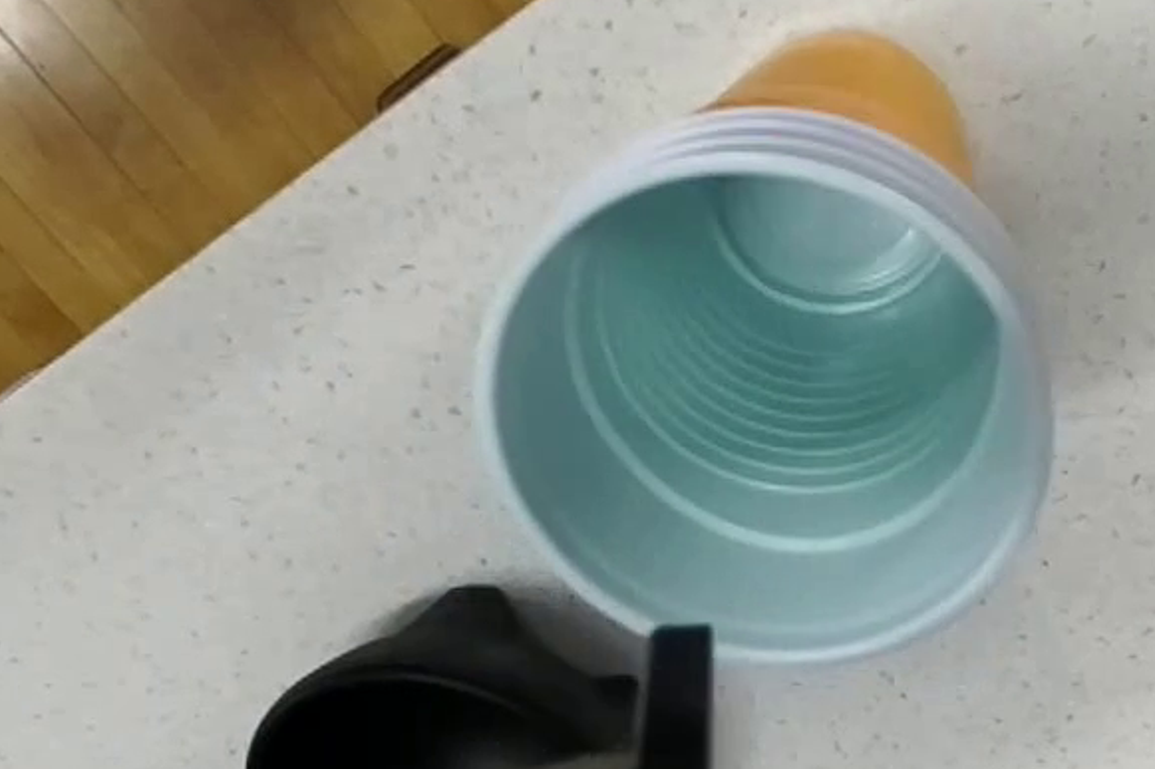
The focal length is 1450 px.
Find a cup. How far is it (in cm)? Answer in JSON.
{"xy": [766, 412], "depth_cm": 30.8}
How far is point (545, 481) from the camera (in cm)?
26.3
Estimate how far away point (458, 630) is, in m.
0.414
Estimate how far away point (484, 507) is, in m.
0.426
